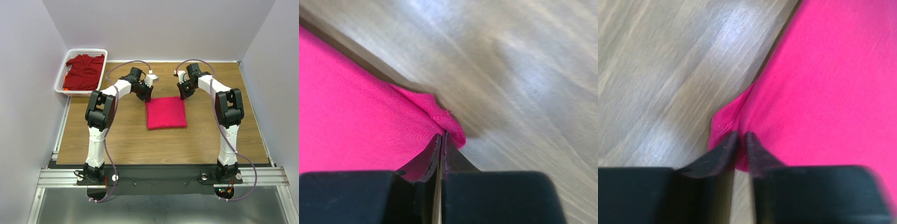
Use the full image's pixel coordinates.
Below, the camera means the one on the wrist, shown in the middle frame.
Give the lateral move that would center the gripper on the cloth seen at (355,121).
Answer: left by 77 millimeters
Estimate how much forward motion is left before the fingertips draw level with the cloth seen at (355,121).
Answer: 17 millimeters
